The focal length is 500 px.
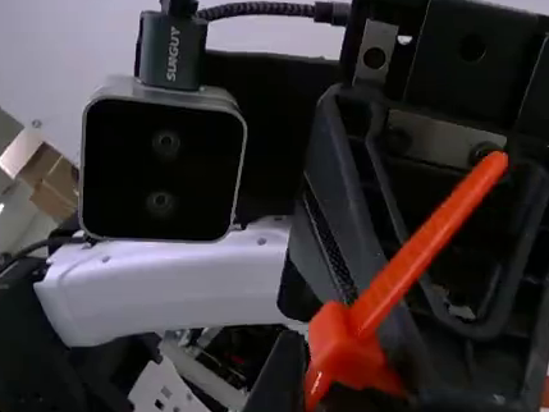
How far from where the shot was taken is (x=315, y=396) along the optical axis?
70mm

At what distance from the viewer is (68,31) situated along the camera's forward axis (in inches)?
30.75

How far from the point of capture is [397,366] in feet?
0.230

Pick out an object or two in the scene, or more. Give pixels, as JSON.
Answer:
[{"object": "strap", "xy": [437, 230]}]

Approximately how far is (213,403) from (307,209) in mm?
1239

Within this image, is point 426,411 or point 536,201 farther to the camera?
point 536,201

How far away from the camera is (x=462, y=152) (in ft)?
0.370

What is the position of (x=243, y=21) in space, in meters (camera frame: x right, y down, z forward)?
(-0.046, -0.281, 0.750)

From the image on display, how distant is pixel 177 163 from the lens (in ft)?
0.446

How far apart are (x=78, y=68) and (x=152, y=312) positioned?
0.627 metres

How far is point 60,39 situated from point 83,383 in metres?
0.632

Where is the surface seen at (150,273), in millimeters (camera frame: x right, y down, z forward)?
(-66, 36, 277)

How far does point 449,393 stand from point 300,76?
0.107 metres

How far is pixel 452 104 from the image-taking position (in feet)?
0.398

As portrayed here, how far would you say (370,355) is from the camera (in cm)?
7.0

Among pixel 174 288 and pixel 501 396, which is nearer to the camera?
pixel 501 396

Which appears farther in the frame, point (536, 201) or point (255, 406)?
point (536, 201)

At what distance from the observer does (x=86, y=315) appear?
0.294m
